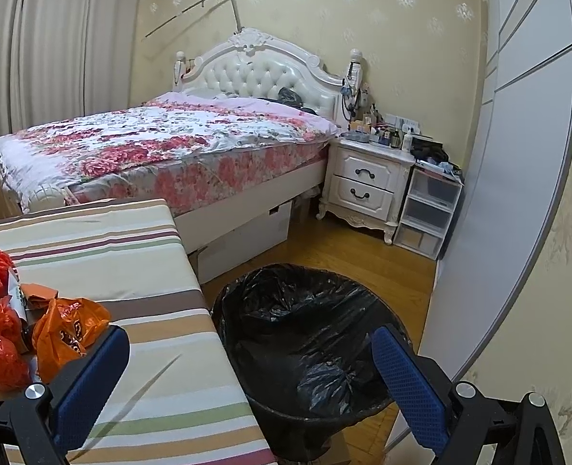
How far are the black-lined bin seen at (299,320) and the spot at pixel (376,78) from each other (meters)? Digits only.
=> 2.04
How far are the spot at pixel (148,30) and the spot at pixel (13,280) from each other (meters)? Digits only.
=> 3.62
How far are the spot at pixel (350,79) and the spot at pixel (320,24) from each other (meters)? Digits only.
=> 0.57
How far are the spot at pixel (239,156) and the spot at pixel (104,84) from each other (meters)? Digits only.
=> 2.55
